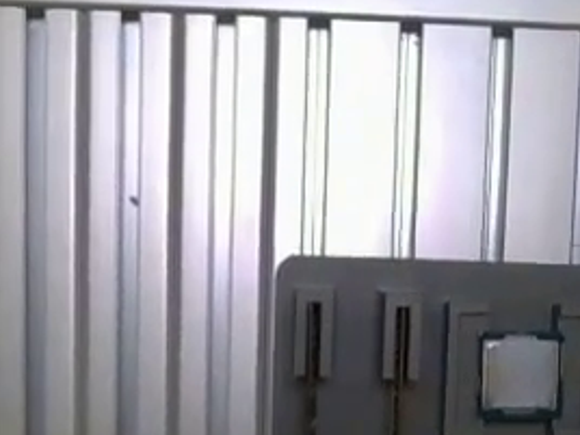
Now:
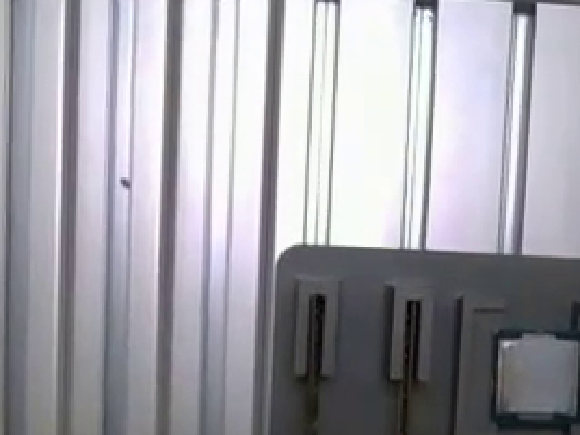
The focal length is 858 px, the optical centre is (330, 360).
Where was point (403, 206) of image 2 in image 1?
[393, 216]
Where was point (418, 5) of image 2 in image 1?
[404, 31]
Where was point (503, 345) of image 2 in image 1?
[487, 345]
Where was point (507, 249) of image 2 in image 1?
[490, 255]
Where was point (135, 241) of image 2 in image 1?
[144, 255]
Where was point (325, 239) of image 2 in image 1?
[321, 249]
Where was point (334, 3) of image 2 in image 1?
[325, 30]
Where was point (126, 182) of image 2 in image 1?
[135, 200]
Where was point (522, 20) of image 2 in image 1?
[501, 43]
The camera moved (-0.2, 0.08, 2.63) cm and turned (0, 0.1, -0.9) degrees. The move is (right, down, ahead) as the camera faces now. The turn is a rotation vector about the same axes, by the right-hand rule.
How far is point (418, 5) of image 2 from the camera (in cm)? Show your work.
In image 1: (404, 31)
Lens distortion: small
Without the rotation = (404, 31) rotated by (0, -0.1, 0.9) degrees = (408, 32)
Shift in y = 32 − 5 = 27 px
Pixels from centre = 32 − 360 = -328 px
Depth = (focal length × move down − pixels from centre × move ahead) / shift = (858 × 0.08 − (-328) × 2.63) / 27 = (68.64 − (-862.64)) / 27 = 931.28 / 27 = 34.5 cm
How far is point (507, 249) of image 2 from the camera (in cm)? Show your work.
In image 1: (490, 255)
Lens distortion: small
Without the rotation = (490, 255) rotated by (0, -0.1, 0.9) degrees = (490, 258)
Shift in x = 490 − 507 = -17 px
Pixels from centre = 490 − 330 = 160 px
Depth = (focal length × move right − pixels from centre × move ahead) / shift = (858 × (-0.2) − 160 × 2.63) / (-17) = (-171.6 − 420.8) / (-17) = -592.4 / (-17) = 34.8 cm
